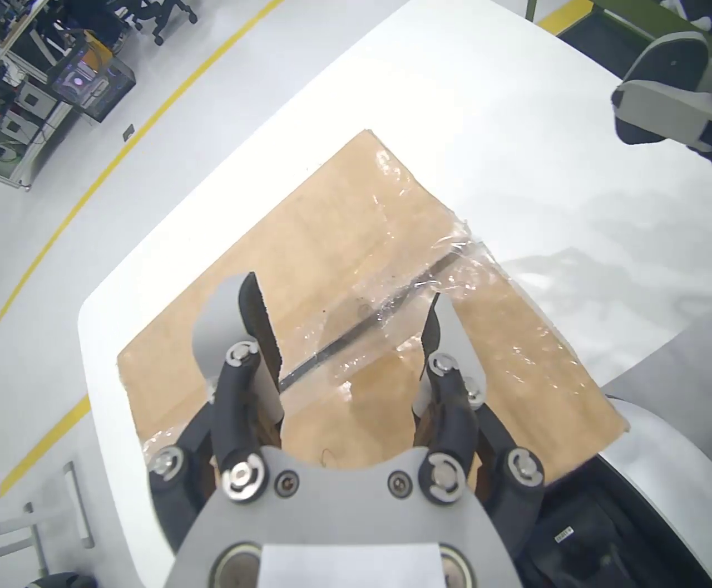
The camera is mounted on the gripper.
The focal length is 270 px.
Depth to the point at (519,32), please.
=> 34.0 cm
Quick one: the point at (231,362) or the point at (536,572), which is farther out from the camera?
=> the point at (536,572)
how far behind the point at (97,471), depth-wise, is the point at (248,35)?
=> 24.2 cm
